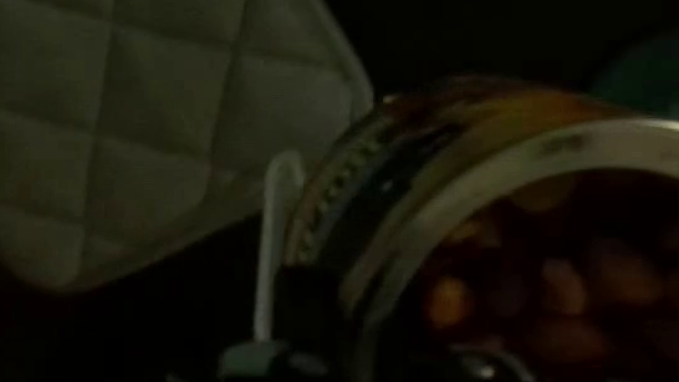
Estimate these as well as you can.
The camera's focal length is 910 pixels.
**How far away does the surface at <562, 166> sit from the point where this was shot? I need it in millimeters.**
approximately 157 mm

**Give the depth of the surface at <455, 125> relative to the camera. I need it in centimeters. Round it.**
approximately 17 cm

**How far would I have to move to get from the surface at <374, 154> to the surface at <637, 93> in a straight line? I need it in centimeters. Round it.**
approximately 25 cm

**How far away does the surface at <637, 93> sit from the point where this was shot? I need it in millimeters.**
approximately 402 mm

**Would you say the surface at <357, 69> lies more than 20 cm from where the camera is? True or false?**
true

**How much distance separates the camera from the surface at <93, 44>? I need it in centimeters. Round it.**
approximately 39 cm

